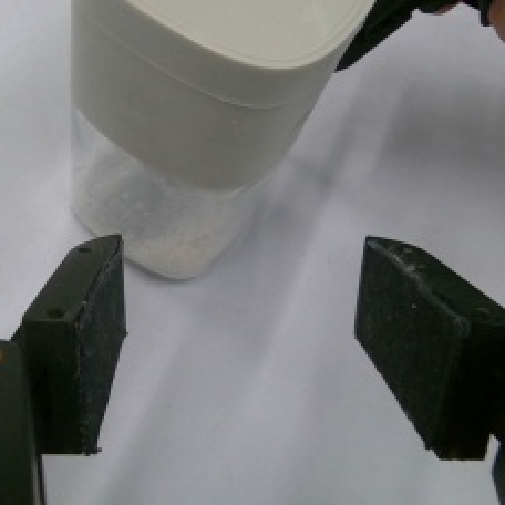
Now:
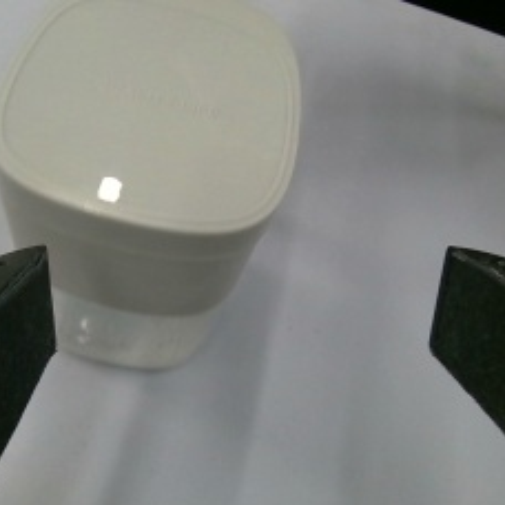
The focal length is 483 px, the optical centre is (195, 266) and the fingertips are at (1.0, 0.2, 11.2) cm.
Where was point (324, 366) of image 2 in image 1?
[341, 304]
